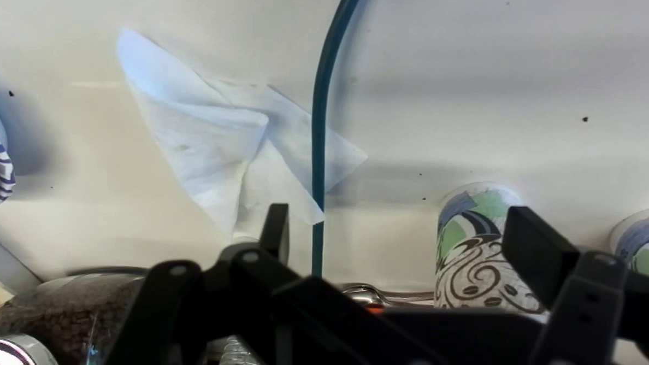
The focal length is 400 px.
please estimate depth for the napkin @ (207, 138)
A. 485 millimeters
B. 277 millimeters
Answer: B.
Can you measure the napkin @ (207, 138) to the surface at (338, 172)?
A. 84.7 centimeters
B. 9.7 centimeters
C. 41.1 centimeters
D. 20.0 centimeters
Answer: B.
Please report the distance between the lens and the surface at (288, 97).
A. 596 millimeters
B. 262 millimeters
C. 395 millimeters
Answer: B.
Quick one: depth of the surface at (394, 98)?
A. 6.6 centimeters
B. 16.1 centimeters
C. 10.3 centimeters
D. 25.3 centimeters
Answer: D.
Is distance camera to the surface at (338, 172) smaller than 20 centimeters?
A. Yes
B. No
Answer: B.
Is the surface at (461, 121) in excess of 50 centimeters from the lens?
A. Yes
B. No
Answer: B.
